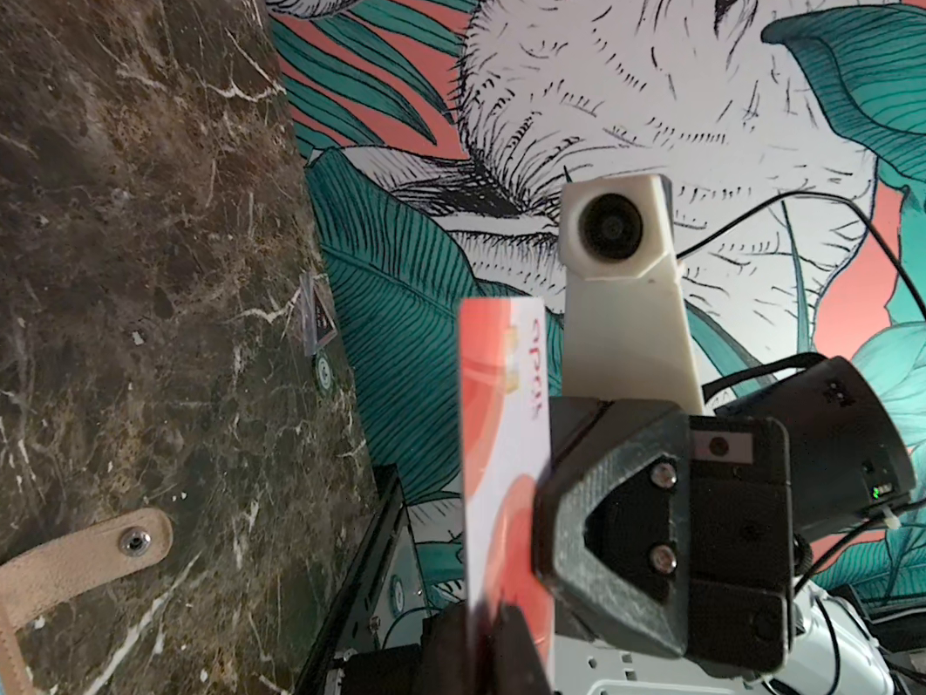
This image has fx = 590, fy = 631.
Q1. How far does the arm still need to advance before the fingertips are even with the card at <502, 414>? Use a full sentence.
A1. Along the tool axis, the card at <502, 414> sits beyond the tool tip by 6 millimeters.

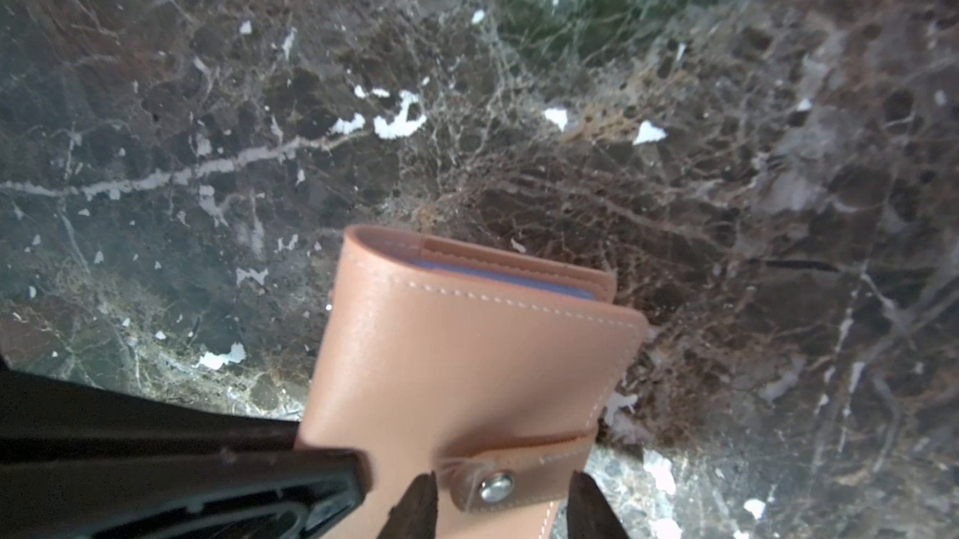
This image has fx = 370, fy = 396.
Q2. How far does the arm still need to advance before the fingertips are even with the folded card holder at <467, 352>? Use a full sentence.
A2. Along the tool axis, the folded card holder at <467, 352> sits beyond the tool tip by 6 millimeters.

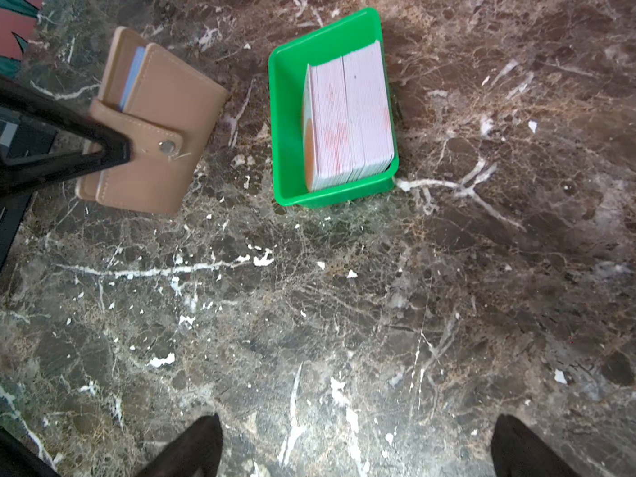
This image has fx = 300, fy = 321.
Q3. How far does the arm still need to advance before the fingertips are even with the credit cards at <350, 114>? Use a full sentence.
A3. Along the tool axis, the credit cards at <350, 114> sits beyond the tool tip by 170 millimeters.

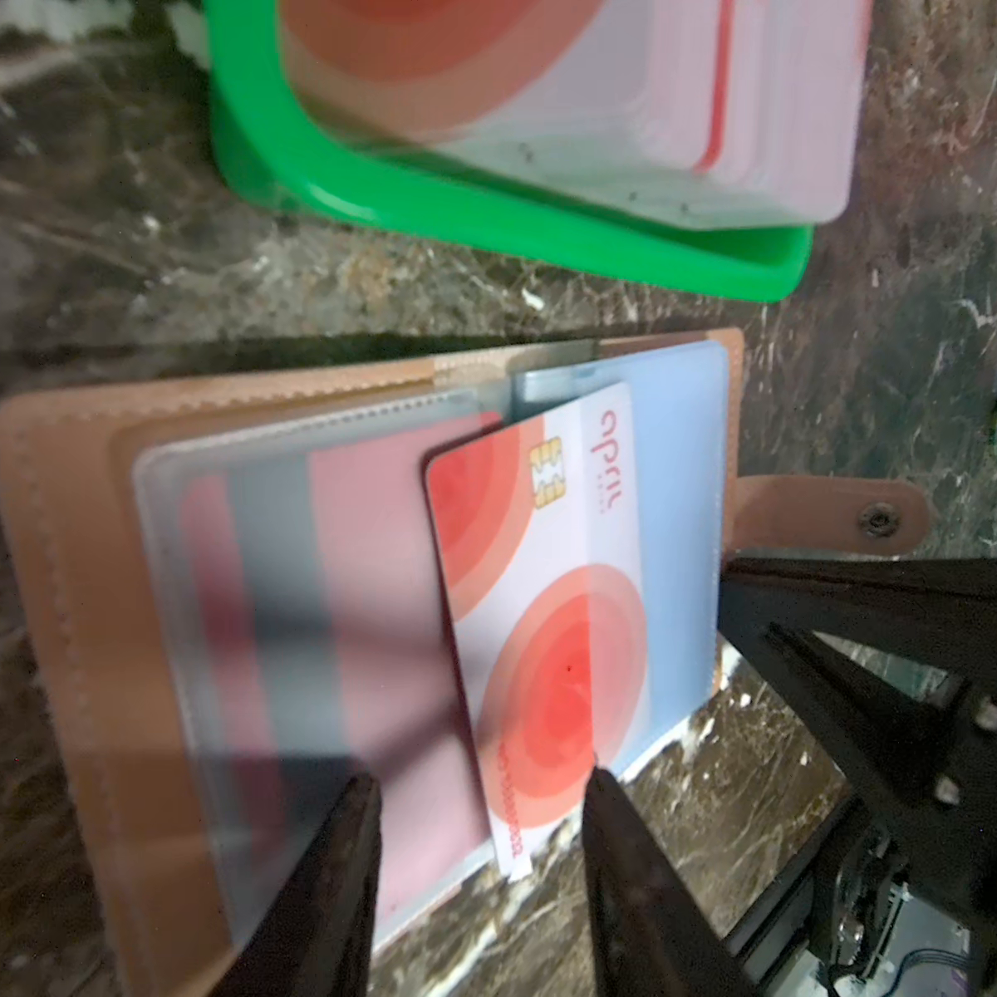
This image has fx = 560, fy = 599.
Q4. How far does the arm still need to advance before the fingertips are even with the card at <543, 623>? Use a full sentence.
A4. Along the tool axis, the card at <543, 623> sits beyond the tool tip by 26 millimeters.

